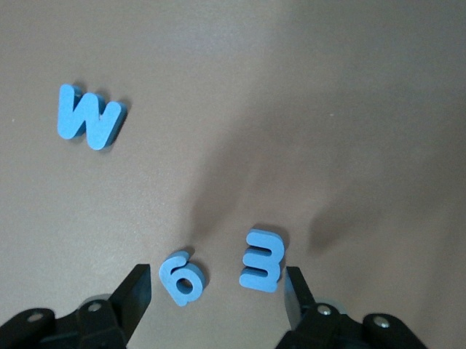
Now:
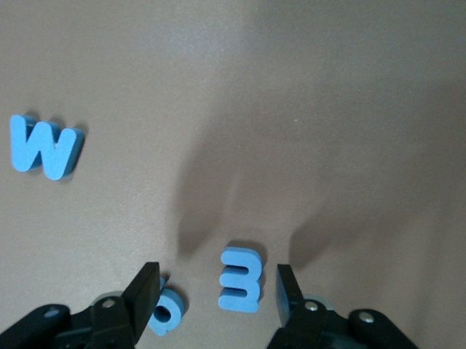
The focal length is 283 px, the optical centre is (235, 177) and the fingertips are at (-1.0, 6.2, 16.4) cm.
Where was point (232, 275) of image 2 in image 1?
[255, 255]
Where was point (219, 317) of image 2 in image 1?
[238, 294]
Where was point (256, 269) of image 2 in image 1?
[279, 252]
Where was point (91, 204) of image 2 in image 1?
[127, 176]
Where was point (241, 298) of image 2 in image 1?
[261, 278]
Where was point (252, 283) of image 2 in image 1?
[273, 265]
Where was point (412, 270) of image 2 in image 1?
[425, 264]
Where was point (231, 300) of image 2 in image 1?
[251, 279]
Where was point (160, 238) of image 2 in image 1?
[188, 214]
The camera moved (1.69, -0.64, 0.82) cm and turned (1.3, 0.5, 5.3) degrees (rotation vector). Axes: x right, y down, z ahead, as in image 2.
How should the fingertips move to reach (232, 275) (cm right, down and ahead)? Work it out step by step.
In image 1: (255, 255)
Lens distortion: small
Corrected for the turn = (255, 255) rotated by (-1.3, -0.5, -5.3) degrees = (260, 260)
Parallax in x = 260 − 232 = 28 px
Pixels from centre = 260 − 235 = 25 px
Depth = (focal length × move right − pixels from centre × move ahead) ÷ parallax = (283 × 1.69 − 25 × 0.82) ÷ 28 = (478.27 − 20.5) ÷ 28 = 457.77 ÷ 28 = 16.3 cm
Right of the camera = (x − centre x) × depth ÷ focal length = (232 − 235) × 16.3 ÷ 283 = -0.2 cm
Down from the camera = (y − centre y) × depth ÷ focal length = (275 − 177) × 16.3 ÷ 283 = 5.6 cm
Offset = (right, down, depth) − fingertips = (-0.2, 5.6, 16.3) − (-1.0, 6.2, 16.4) = (0.8, -0.6, -0.1) cm
Between the fingers? yes
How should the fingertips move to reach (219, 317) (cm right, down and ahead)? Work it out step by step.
In image 1: (238, 294)
Lens distortion: small
Corrected for the turn = (238, 294) rotated by (-1.3, -0.5, -5.3) degrees = (247, 301)
Parallax in x = 247 − 219 = 28 px
Pixels from centre = 247 − 235 = 12 px
Depth = (focal length × move right − pixels from centre × move ahead) ÷ parallax = (283 × 1.69 − 12 × 0.82) ÷ 28 = (478.27 − 9.84) ÷ 28 = 468.43 ÷ 28 = 16.7 cm
Right of the camera = (x − centre x) × depth ÷ focal length = (219 − 235) × 16.7 ÷ 283 = -0.9 cm
Down from the camera = (y − centre y) × depth ÷ focal length = (317 − 177) × 16.7 ÷ 283 = 8.3 cm
Offset = (right, down, depth) − fingertips = (-0.9, 8.3, 16.7) − (-1.0, 6.2, 16.4) = (0.1, 2.1, 0.3) cm
Between the fingers? no
